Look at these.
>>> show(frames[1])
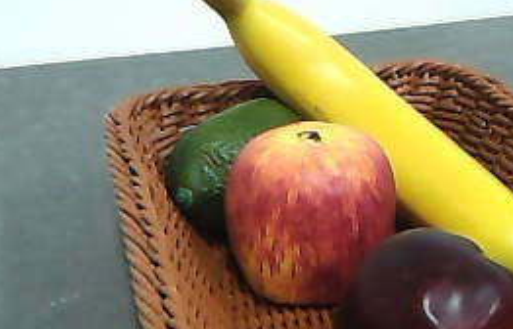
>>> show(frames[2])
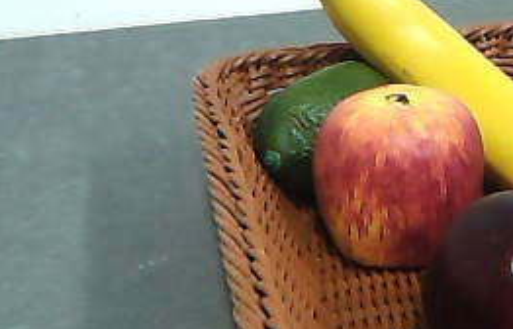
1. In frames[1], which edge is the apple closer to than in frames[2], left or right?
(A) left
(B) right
(A) left
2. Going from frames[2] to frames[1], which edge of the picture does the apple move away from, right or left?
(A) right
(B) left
(A) right
